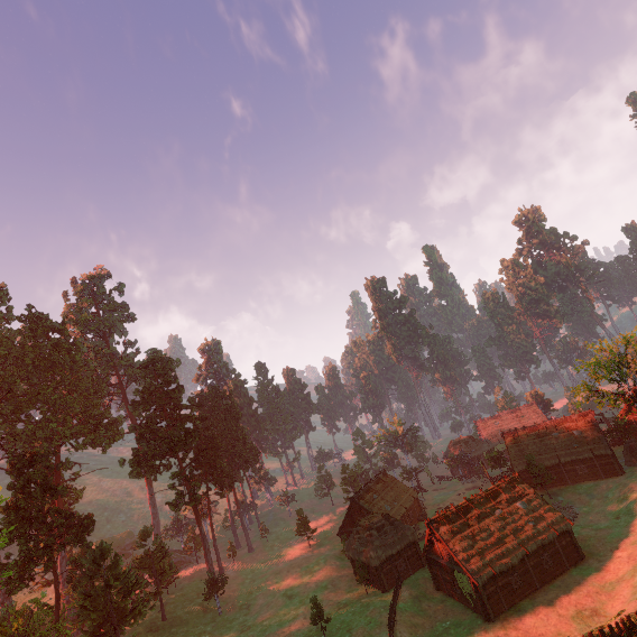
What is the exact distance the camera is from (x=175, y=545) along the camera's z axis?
71.7 meters

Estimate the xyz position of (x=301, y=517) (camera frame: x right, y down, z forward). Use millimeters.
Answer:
(-3025, 34204, 60011)

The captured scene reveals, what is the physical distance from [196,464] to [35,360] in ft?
99.8

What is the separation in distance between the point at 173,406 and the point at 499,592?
50.2 metres

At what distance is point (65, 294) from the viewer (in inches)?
2890

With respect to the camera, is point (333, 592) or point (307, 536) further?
point (307, 536)

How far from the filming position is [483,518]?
36.0 metres

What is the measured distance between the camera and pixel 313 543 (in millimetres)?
59724

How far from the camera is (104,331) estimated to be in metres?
72.1

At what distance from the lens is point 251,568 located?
2223 inches

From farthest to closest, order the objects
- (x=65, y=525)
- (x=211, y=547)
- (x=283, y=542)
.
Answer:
(x=211, y=547) > (x=283, y=542) > (x=65, y=525)

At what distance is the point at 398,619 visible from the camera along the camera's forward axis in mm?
33137

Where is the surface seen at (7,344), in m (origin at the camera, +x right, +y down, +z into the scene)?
(-46.96, 4.22, 53.06)

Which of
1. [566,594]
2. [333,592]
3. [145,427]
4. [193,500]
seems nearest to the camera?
[566,594]

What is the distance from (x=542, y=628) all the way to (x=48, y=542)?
44.8 metres

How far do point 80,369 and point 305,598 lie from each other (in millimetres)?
49442

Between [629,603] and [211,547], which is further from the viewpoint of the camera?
[211,547]

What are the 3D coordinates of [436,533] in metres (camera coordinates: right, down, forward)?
(11.62, 21.34, 34.93)

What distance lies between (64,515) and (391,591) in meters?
36.0

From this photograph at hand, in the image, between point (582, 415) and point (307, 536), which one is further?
point (307, 536)

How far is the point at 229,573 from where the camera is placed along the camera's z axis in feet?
181

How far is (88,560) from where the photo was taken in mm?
35603

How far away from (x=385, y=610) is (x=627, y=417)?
49.6m
